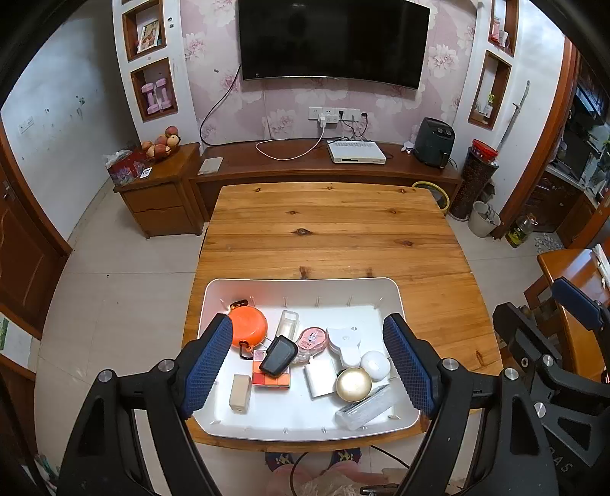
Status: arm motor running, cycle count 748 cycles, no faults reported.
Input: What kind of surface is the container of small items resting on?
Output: A wooden table
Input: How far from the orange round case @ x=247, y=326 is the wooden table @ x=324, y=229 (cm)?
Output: The orange round case @ x=247, y=326 lies at a distance from the wooden table @ x=324, y=229 of about 30 cm.
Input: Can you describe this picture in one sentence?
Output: Gripper arms with blue pads reach towards a shallow white container of small assorted items, with a home interior in the background.
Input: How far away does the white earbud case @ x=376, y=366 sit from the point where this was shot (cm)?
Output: From the viewpoint of this photo, the white earbud case @ x=376, y=366 is 34 cm away.
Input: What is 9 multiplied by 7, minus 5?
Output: 58
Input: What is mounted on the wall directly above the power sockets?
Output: A large black flat-screen television is mounted above the sockets.
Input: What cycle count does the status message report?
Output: 748 cycles
